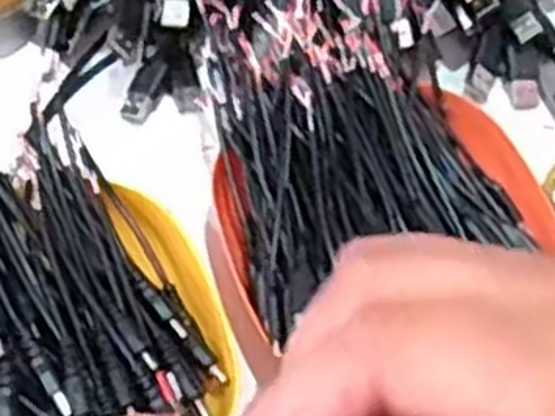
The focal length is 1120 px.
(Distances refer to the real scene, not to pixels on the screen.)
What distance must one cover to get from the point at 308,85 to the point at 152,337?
0.420 ft

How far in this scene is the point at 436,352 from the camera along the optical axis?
205 mm

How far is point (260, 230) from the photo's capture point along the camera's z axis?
1.466 feet

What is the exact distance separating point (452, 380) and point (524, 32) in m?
0.365

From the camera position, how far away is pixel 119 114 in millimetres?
515

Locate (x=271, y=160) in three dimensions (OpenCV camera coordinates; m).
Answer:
(-0.003, -0.019, 0.458)

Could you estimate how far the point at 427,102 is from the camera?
1.636 ft

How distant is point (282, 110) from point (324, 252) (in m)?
0.071

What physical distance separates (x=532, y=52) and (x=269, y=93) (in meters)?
0.144

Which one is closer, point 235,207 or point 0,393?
point 0,393

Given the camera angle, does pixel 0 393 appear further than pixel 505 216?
No

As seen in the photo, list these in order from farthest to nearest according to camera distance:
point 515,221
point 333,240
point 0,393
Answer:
point 515,221, point 333,240, point 0,393

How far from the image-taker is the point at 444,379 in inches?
8.04

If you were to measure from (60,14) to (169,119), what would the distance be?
0.238 feet

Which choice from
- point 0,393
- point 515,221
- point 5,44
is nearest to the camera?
point 0,393

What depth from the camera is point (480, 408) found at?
20.4 cm

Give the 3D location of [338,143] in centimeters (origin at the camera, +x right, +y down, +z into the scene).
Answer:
(2.5, -2.6, 45.8)

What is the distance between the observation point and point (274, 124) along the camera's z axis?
0.466m

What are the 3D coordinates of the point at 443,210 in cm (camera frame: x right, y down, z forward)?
(6.5, 0.1, 44.8)

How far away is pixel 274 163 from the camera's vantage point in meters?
0.458

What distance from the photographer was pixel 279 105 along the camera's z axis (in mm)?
469

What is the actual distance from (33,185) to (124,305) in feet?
0.208
